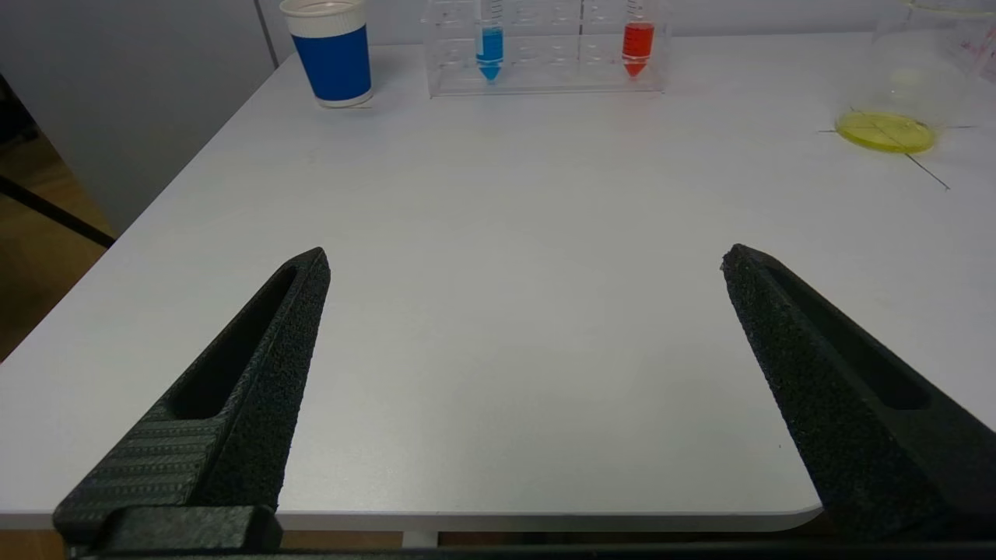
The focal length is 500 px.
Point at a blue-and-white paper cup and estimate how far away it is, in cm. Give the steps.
Location: (340, 72)
Edges: (300, 54), (367, 49)
Size in the image = √((367 − 300)² + (54 − 49)²) = 67 px
Actual size ≈ 6.3 cm
Depth = focal length × actual size ÷ size in the image = 500 × 6.3 ÷ 67 = 47.0 cm
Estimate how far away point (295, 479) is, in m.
0.219
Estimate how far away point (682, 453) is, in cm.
22.1
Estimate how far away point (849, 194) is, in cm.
35.8
